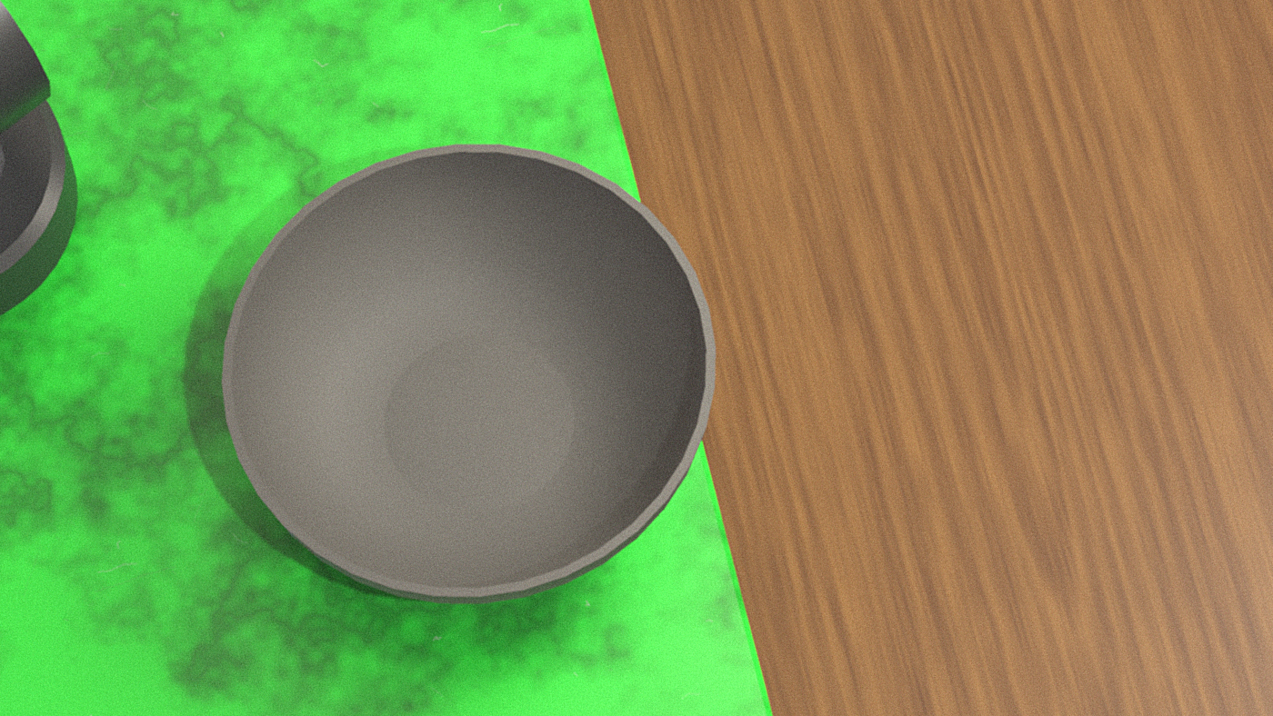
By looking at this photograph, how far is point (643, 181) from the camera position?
8.052ft

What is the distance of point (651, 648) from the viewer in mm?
1418

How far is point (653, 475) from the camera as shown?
141.9 cm

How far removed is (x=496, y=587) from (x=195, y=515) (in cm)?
12.6

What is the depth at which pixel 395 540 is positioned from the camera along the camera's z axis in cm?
142.6

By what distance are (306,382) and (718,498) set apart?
946mm

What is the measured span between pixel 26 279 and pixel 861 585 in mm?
959

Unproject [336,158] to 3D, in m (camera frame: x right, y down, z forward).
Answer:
(-0.103, -0.069, 1.494)

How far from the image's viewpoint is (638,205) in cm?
142.5

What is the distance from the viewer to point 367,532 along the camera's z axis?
4.674 ft

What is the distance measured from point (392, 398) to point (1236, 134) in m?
1.09

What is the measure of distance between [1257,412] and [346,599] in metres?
1.05

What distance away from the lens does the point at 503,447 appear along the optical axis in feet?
4.74

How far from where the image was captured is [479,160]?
1440 mm

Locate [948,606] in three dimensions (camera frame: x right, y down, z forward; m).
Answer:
(0.169, 0.135, 2.345)

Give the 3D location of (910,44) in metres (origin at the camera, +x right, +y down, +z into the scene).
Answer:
(0.157, -0.180, 2.483)

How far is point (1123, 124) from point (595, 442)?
3.499 ft

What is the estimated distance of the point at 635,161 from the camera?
246.0 cm
